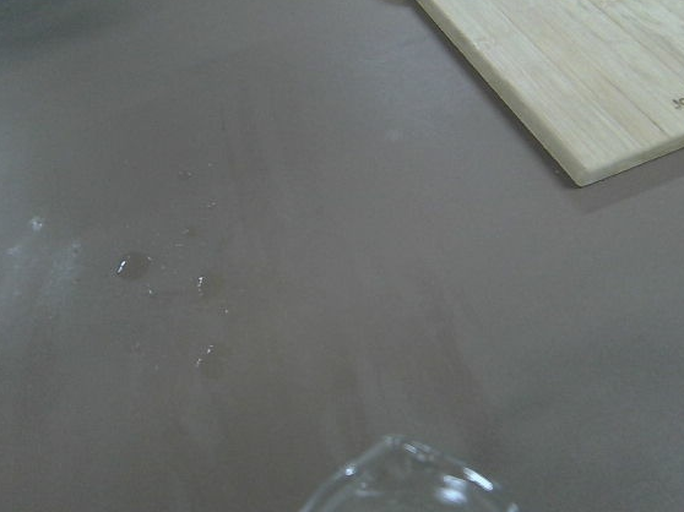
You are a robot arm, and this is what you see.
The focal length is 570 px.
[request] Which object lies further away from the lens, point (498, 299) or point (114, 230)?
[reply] point (114, 230)
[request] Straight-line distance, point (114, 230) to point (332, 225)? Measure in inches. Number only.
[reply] 5.9
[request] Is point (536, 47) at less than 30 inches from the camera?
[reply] Yes.
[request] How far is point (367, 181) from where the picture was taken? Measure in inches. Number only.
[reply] 15.4
